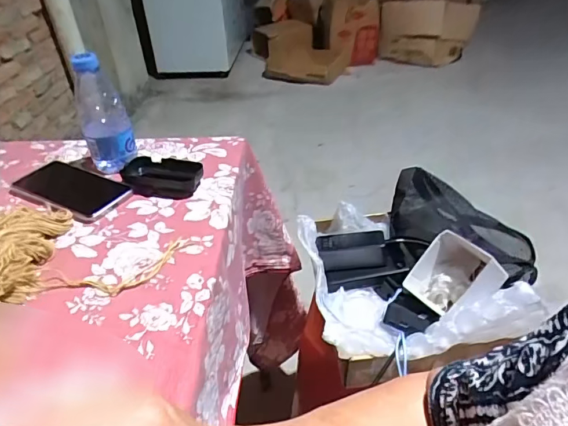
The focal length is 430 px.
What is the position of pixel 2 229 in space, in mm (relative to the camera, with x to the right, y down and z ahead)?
(-321, 19, 490)

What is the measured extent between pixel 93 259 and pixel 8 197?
21.7 cm

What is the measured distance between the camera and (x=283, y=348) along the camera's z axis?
1062 mm

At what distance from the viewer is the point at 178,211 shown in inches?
21.85

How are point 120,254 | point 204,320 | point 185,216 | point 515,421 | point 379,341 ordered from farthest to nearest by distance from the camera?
point 379,341 → point 185,216 → point 120,254 → point 204,320 → point 515,421

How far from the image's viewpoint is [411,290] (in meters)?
0.728

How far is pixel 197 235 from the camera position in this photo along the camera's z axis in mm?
512

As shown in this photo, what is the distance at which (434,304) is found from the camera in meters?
0.718

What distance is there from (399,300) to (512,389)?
1.456 ft

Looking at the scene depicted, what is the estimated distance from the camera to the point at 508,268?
0.725 m

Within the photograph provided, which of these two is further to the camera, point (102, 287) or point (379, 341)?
point (379, 341)

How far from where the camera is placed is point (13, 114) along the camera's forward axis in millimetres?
2058

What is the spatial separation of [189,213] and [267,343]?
0.586 m

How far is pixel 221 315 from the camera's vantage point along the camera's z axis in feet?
1.621

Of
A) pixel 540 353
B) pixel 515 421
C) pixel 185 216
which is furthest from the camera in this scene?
pixel 185 216

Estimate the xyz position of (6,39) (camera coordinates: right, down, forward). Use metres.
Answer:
(-1.300, -0.816, 2.016)

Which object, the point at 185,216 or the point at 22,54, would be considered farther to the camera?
the point at 22,54

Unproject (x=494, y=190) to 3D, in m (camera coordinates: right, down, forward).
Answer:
(0.857, -0.093, 1.750)

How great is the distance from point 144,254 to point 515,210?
5.176 feet

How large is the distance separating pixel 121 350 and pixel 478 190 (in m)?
1.664

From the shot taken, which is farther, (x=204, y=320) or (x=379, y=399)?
(x=204, y=320)

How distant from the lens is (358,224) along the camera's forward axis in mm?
833

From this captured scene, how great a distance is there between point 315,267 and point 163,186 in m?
0.307
